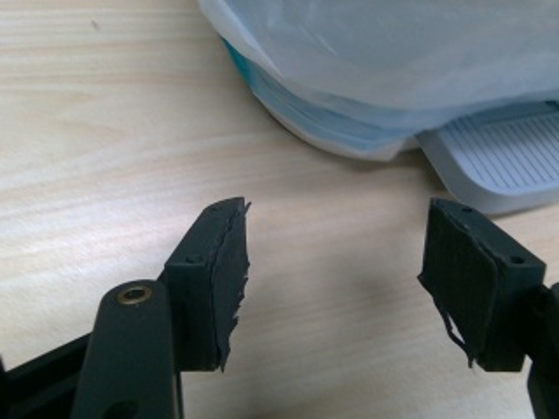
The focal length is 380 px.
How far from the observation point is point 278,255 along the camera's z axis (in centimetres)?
12.6

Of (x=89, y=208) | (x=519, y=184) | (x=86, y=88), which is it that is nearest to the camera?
(x=519, y=184)

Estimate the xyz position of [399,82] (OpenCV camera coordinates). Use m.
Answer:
(0.030, -0.031, 0.092)

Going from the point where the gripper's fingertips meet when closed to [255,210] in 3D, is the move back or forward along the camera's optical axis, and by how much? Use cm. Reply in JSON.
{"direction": "forward", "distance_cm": 2.2}

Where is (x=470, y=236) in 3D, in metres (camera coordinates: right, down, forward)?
(0.040, 0.006, 0.077)

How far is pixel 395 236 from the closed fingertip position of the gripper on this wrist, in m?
0.031

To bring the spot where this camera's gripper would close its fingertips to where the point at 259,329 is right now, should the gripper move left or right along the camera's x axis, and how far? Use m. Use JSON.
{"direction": "left", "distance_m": 0.023}

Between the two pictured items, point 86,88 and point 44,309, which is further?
point 86,88

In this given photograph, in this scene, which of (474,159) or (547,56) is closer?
(547,56)

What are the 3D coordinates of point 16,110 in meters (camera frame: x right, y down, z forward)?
(-0.099, -0.037, 0.150)

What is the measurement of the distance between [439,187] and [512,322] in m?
0.084

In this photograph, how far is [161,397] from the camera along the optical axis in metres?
0.048

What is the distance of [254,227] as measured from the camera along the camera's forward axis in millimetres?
131

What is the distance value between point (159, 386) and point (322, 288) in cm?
7.7

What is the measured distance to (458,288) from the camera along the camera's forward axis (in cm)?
8.1

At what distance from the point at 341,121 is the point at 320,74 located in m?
0.023

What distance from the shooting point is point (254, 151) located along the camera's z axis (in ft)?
0.485

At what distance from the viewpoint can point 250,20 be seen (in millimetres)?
100

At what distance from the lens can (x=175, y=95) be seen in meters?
0.160

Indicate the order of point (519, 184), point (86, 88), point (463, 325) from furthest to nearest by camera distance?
point (86, 88) > point (519, 184) > point (463, 325)

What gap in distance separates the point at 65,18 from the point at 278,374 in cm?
18.1

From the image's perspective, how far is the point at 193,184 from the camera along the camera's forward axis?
5.45 inches

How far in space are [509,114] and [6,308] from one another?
16.7 cm

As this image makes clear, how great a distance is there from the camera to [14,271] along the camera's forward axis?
118 mm

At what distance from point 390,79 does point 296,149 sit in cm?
6.3

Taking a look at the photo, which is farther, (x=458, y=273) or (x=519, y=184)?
(x=519, y=184)

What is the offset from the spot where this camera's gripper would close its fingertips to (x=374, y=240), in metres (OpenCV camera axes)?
(0.016, 0.003, 0.019)
